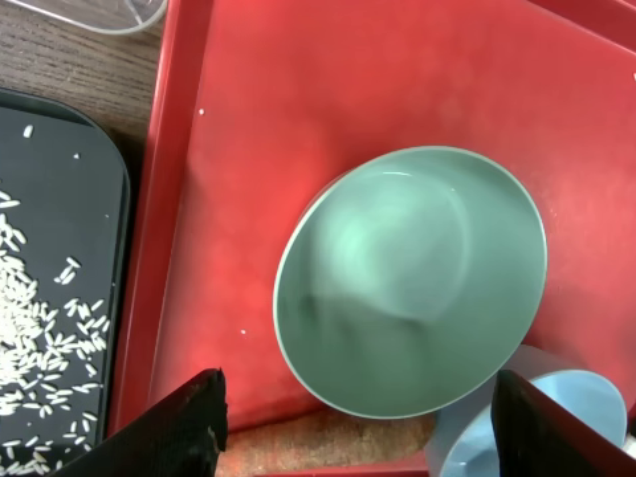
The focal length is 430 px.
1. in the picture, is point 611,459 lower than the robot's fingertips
yes
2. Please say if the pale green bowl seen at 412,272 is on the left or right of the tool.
right
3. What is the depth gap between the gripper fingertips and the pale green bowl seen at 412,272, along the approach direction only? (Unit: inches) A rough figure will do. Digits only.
5
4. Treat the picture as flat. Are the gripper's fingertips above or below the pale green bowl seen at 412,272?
below
